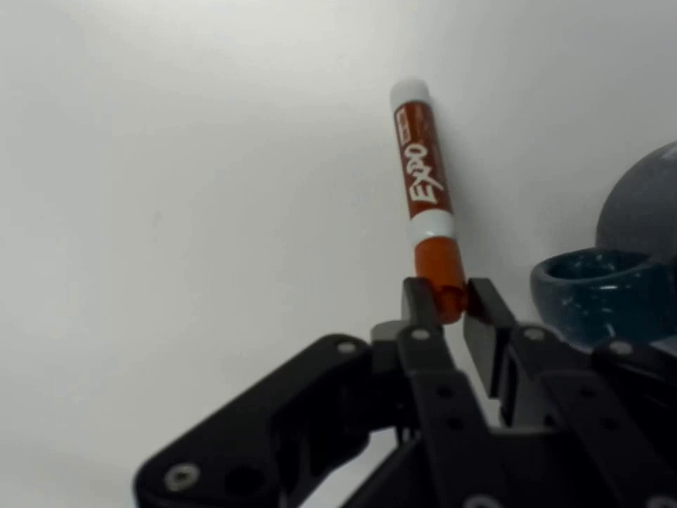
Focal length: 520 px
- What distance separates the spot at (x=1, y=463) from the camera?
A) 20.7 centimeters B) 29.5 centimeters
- B
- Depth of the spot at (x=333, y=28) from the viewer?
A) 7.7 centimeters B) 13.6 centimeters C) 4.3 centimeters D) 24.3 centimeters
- D
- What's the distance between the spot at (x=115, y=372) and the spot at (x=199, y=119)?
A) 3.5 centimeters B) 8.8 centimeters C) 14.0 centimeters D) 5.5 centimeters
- C
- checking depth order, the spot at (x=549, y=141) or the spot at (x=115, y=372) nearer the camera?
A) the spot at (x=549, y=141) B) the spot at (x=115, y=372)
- A
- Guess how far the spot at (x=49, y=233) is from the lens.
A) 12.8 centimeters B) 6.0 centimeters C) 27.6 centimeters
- C
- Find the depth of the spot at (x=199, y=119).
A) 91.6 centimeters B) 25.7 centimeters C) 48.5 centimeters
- B
